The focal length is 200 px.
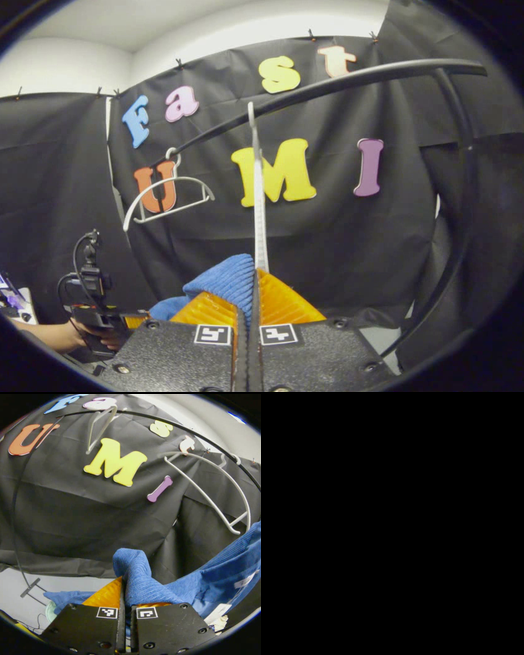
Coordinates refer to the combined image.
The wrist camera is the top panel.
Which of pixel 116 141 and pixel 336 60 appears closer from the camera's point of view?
pixel 336 60

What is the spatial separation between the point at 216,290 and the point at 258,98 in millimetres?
958

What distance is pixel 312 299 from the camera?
3.523 ft

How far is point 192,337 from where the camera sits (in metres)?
0.048

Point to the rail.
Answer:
[345,84]

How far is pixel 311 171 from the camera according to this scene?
0.899 metres

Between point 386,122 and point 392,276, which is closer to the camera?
point 386,122

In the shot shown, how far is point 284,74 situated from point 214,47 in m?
0.518

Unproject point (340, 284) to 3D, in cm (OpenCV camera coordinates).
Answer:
(47.4, 59.3, 100.8)

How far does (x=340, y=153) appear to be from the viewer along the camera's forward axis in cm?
85.8

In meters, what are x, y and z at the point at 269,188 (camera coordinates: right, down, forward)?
(0.039, -0.040, 0.952)

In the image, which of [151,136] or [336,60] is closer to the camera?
[336,60]

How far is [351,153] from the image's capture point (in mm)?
846

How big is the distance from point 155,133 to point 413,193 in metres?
1.424

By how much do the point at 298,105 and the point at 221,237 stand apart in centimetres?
83.5

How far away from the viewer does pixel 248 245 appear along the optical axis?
3.309 ft

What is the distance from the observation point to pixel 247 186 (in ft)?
3.173

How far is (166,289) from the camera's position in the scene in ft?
3.130
